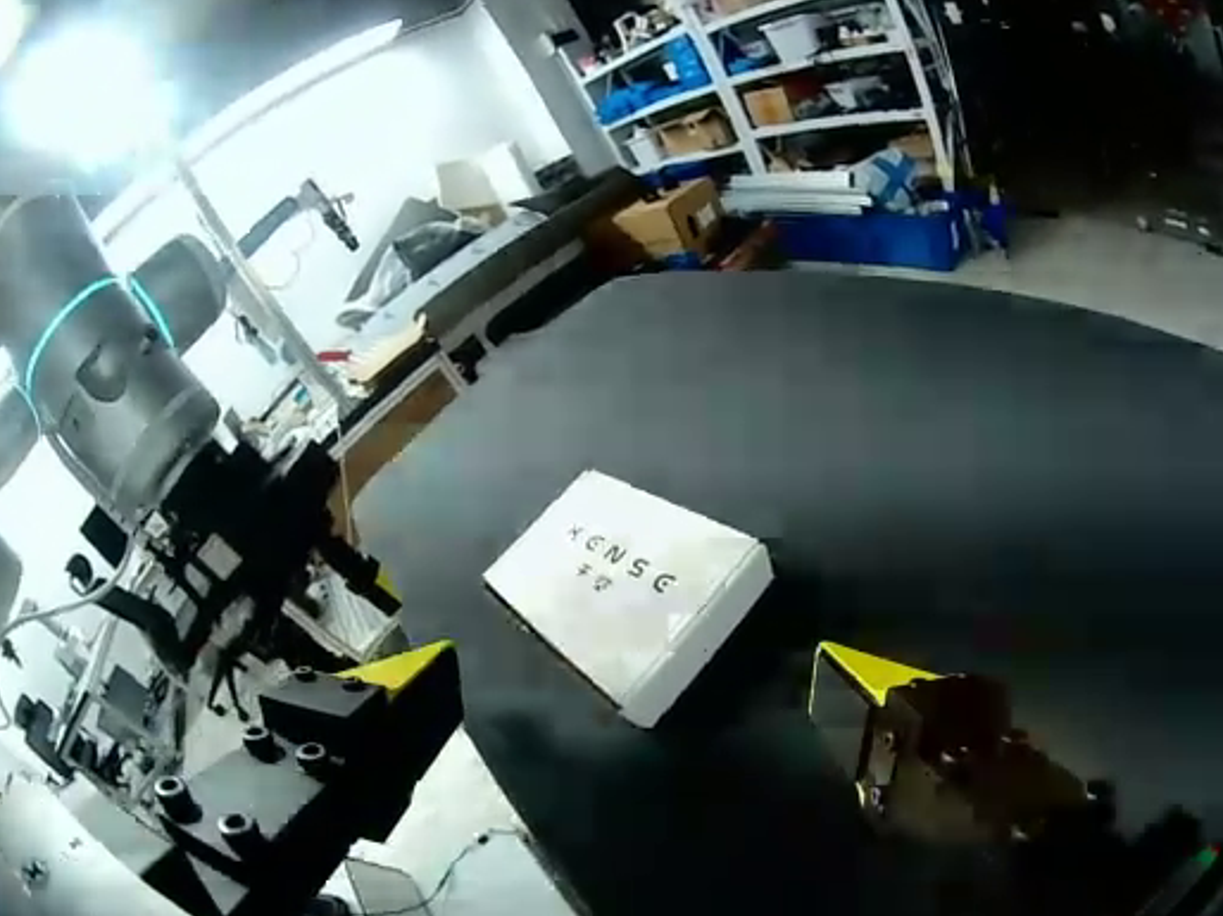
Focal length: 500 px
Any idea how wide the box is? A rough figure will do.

~0.15 m

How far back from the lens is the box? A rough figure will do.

~0.35 m

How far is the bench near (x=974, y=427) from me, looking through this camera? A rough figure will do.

~0.36 m

